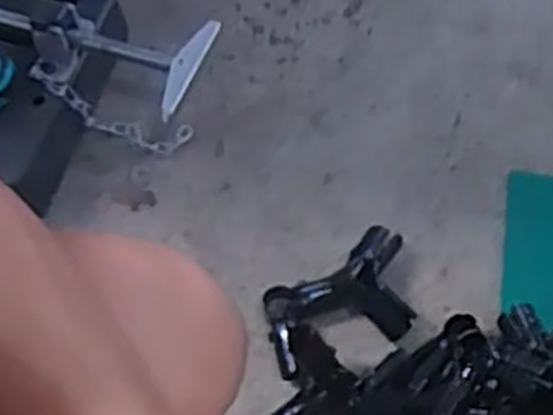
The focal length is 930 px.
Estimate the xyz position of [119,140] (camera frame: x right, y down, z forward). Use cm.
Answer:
(-15.7, -6.8, 94.3)

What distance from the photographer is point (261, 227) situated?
0.91 metres

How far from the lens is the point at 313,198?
36.36 inches

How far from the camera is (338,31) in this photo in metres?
1.02

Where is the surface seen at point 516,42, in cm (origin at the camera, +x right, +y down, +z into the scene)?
(26.1, -17.9, 99.0)

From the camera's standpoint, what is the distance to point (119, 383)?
1.129ft

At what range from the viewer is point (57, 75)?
0.89 m

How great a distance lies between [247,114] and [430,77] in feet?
0.65

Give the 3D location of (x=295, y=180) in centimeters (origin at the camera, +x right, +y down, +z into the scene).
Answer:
(2.0, -2.7, 94.2)

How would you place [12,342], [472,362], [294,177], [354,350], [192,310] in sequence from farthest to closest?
[294,177] → [354,350] → [472,362] → [192,310] → [12,342]

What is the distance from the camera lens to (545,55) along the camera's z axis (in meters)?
0.98

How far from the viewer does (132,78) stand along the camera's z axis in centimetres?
97.5

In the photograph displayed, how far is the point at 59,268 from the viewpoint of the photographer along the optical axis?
1.288 ft

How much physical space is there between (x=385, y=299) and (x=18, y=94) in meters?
0.38

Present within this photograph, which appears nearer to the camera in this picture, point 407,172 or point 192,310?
point 192,310

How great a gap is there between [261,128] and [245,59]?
8.8cm

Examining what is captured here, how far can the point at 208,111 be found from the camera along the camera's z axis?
0.96 meters

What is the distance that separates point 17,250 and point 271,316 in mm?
485

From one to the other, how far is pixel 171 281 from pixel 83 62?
498 millimetres

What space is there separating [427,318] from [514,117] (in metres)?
0.25

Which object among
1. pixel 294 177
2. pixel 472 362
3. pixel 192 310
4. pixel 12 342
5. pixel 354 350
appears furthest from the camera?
pixel 294 177

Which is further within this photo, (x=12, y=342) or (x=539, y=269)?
(x=539, y=269)

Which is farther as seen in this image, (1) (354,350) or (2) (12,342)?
(1) (354,350)
